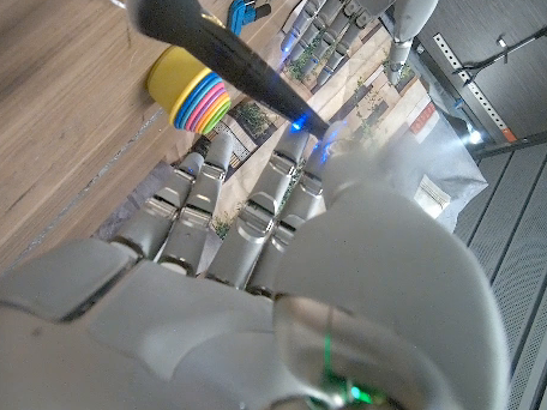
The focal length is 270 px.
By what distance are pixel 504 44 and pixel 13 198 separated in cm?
232.5

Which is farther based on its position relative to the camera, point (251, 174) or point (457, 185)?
point (457, 185)

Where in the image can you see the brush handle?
(211, 47)

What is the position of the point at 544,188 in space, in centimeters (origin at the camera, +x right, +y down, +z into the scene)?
(154.7, -8.1, 178.1)

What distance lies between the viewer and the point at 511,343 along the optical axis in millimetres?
1340

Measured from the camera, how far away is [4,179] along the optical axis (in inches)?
7.41

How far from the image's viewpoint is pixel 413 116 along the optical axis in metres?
0.98

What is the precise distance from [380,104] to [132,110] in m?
0.82

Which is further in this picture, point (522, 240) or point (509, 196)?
point (509, 196)

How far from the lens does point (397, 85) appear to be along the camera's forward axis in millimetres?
970

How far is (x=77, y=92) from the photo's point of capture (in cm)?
19.9

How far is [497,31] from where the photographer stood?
1.72 metres

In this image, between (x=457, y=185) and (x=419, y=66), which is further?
(x=419, y=66)

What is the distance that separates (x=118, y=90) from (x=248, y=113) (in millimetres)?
505

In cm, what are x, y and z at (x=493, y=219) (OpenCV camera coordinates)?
(133.2, 9.1, 183.8)

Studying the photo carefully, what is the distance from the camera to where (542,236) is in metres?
1.60

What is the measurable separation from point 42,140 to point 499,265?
2027 mm

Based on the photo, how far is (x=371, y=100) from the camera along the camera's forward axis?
90.9 cm
